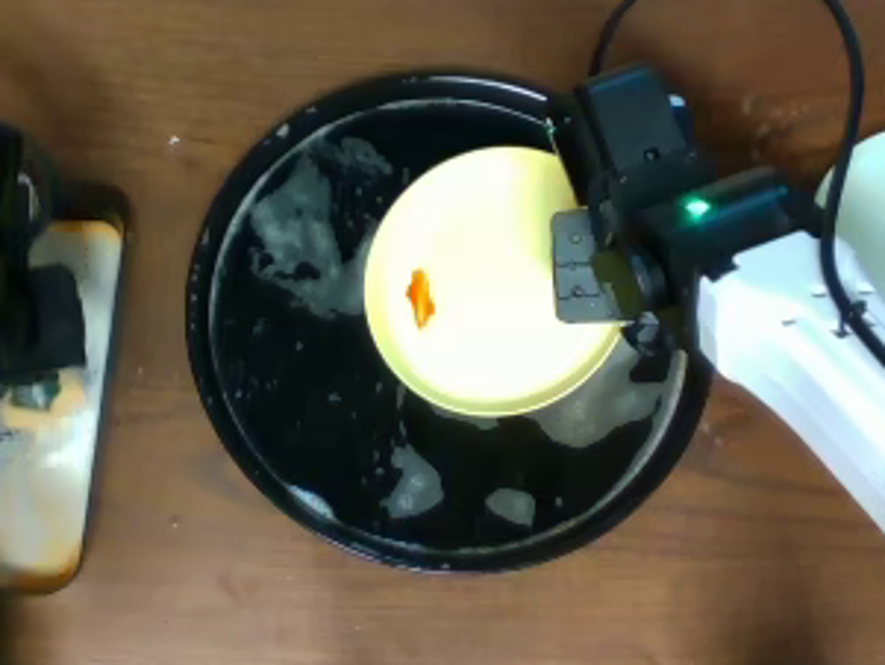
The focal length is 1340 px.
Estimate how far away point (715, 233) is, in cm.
58.4
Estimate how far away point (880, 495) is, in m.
0.501
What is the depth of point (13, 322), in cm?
74.0
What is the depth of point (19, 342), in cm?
75.8
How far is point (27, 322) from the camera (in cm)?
76.4
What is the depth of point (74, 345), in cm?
78.0
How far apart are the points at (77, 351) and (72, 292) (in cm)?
3.5
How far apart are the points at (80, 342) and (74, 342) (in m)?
0.004
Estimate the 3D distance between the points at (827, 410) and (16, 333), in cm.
42.5
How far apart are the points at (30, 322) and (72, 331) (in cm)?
2.6
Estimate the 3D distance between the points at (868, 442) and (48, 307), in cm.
45.7
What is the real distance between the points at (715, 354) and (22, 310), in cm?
37.4
